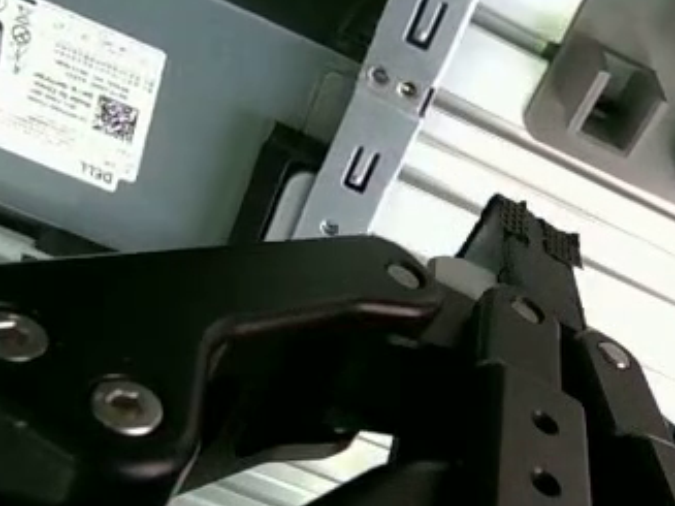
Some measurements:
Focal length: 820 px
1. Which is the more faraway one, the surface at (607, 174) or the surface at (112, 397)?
That's the surface at (607, 174).
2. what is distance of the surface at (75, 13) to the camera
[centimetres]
Its depth is about 20.6 cm.
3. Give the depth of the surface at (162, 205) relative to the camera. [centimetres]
22.7 cm from the camera.
